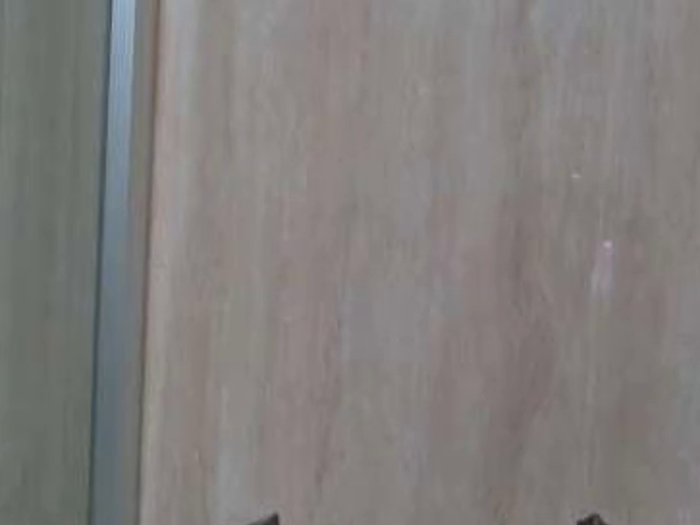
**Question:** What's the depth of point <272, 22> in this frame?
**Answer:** The camera is separated from point <272, 22> by 0.612 m.

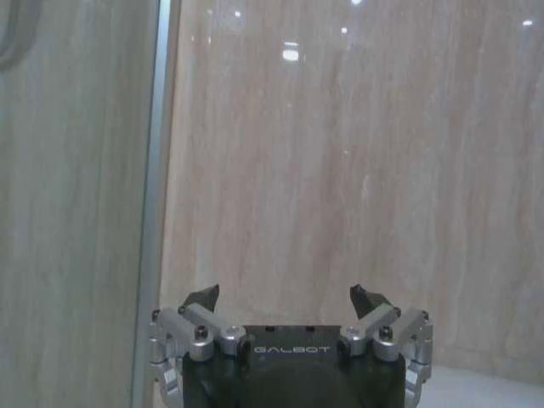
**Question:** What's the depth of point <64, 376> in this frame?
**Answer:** The camera is separated from point <64, 376> by 0.565 m.

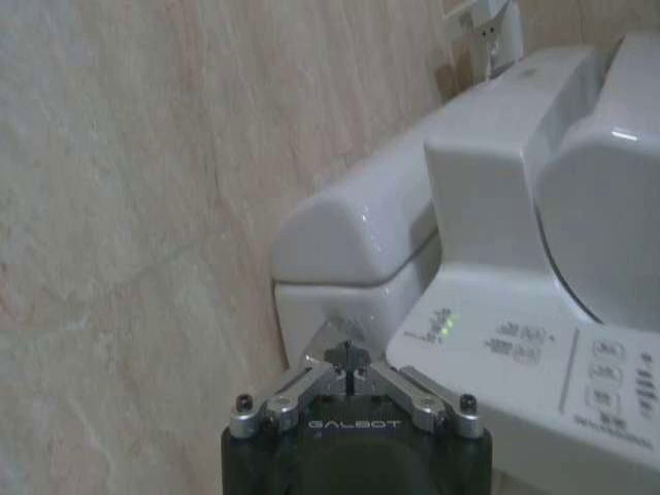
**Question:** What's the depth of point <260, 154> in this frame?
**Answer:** The camera is separated from point <260, 154> by 0.367 m.

